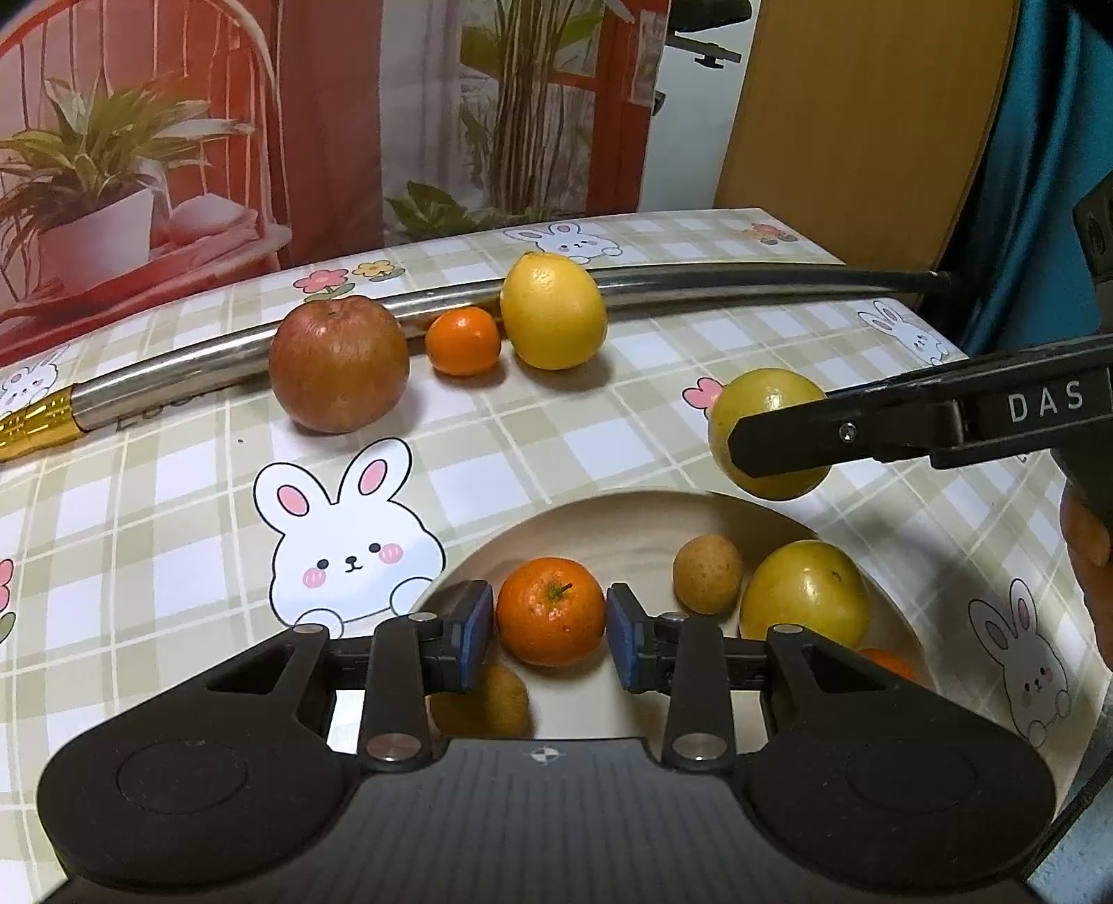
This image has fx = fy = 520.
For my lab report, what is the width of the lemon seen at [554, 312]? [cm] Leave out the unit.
5.0
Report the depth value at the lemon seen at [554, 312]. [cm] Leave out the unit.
23.0
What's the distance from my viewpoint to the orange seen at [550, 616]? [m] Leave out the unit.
0.133
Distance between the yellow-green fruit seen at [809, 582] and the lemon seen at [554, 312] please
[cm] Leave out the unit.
15.8
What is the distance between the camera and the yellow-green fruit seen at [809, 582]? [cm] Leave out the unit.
13.7
